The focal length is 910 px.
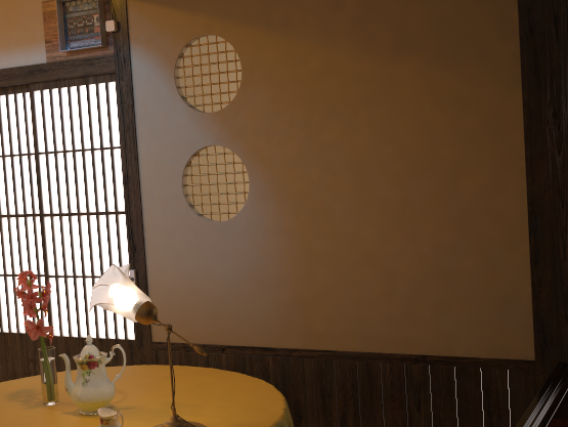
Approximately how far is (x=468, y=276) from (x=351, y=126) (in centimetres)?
94

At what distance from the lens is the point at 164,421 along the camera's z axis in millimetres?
2794

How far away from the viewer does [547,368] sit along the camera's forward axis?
168 inches

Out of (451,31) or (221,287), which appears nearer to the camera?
(451,31)

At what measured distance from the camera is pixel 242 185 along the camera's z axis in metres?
6.46

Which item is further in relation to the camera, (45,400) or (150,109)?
(150,109)

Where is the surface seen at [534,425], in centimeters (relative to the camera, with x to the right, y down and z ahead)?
(92, 78, 339)

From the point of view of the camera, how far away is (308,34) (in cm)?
463

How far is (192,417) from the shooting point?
2.82m

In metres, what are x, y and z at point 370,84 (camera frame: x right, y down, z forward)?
(0.43, -0.64, 4.51)

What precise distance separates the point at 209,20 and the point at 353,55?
86cm

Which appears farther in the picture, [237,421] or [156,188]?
[156,188]

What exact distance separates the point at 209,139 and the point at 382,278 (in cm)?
121

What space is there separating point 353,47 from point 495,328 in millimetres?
1528

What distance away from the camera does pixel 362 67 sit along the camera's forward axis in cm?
452

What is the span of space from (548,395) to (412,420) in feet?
3.14

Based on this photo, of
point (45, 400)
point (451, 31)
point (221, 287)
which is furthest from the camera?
point (221, 287)

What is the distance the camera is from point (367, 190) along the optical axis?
457 cm

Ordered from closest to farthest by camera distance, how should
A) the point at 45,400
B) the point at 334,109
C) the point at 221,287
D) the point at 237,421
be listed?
the point at 237,421 → the point at 45,400 → the point at 334,109 → the point at 221,287

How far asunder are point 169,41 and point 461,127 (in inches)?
66.6

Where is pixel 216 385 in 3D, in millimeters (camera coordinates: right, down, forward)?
(-238, 604, 3185)

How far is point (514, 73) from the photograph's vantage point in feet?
13.8

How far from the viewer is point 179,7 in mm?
4935
